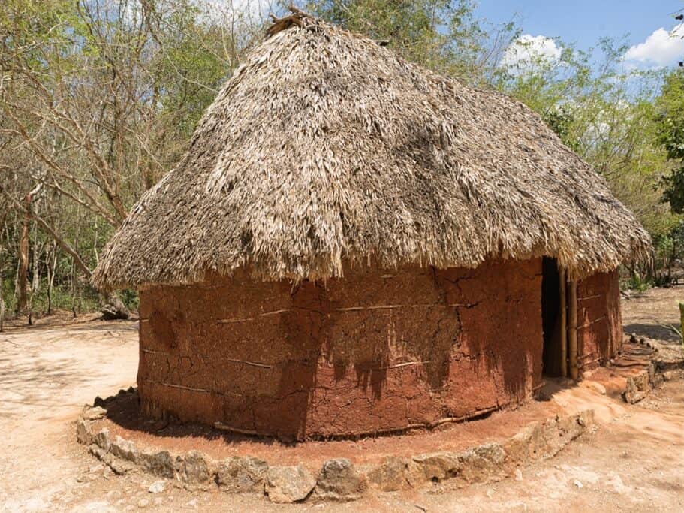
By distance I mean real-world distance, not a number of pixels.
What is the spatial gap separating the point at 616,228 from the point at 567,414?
241 centimetres

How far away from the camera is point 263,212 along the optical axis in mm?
4629

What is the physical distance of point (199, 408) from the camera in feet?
17.3

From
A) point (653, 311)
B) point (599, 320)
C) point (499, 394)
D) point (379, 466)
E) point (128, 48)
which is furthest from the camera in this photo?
point (653, 311)

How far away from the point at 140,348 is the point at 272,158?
2611mm

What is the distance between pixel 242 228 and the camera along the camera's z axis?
4.62m

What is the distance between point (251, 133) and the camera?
18.0 ft

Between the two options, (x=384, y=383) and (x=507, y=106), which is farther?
(x=507, y=106)

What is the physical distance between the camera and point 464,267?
203 inches

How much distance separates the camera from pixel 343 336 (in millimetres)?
4793

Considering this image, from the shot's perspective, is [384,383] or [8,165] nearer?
[384,383]

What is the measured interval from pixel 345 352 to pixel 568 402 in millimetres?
2765

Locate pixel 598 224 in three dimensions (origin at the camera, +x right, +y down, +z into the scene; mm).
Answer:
(2941, -361, 6373)

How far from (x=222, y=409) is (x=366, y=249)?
202 cm

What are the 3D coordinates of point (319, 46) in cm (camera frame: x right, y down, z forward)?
(-24, -228, 605)

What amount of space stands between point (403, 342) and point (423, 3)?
13.9m

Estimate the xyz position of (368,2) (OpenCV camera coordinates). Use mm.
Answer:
(718, -6936, 15210)

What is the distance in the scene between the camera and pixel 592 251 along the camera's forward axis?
18.7 feet

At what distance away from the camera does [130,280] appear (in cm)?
531

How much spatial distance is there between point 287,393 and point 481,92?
5.34m

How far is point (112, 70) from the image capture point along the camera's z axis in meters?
12.3

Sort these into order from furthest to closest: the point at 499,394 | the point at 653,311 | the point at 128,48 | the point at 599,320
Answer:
the point at 653,311, the point at 128,48, the point at 599,320, the point at 499,394

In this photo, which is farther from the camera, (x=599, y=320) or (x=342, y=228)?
(x=599, y=320)
